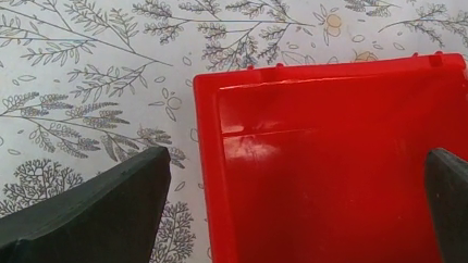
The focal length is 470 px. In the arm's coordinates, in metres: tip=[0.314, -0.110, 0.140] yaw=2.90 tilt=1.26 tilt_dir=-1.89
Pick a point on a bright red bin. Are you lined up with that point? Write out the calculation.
Bright red bin: at (320, 134)
Going straight down, the gripper lands at: (248, 215)
Gap right in the image ≈ 0.042 m
Gap up in the image ≈ 0.051 m
Image right, in the arm's axes = (cos(yaw), sin(yaw)) = (cos(2.90), sin(2.90)) = (-0.971, 0.239)
Image up, in the arm's axes = (-sin(yaw), cos(yaw)) = (-0.239, -0.971)
Move = gap right × image right + gap up × image up = 0.042 × (-0.971, 0.239) + 0.051 × (-0.239, -0.971) = (-0.053, -0.039) m
Target = tip + move = (0.314, -0.110) + (-0.053, -0.039) = (0.261, -0.149) m
Length of the move = √((-0.053)² + (-0.039)²) = 0.066 m
Lined up (within 0.02 m)? 0.066 ≥ 0.02, so no
